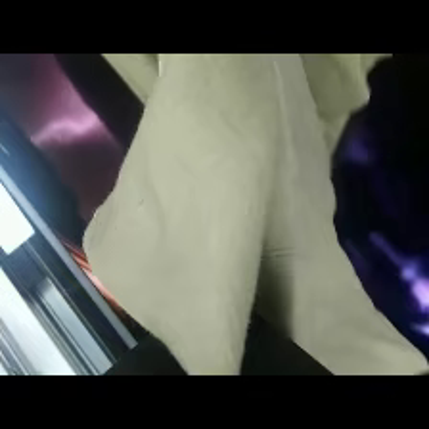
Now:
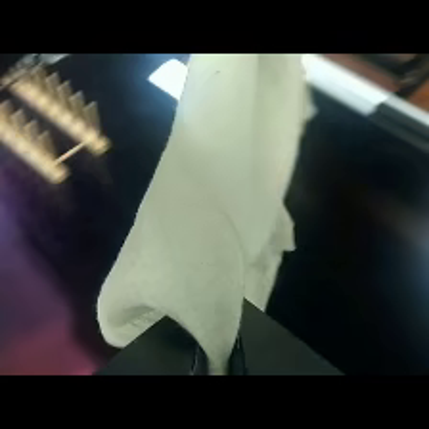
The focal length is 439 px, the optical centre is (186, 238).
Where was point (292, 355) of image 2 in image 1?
on the gripper
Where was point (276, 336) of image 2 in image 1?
on the gripper
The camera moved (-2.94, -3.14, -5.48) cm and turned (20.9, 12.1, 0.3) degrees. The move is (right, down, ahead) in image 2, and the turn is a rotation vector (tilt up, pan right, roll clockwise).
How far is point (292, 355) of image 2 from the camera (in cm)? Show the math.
In image 1: it moves with the camera, so can't triangulate
Depth by eye ≈ 11.5 cm
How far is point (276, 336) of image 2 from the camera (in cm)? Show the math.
In image 1: it moves with the camera, so can't triangulate
Depth by eye ≈ 12.7 cm
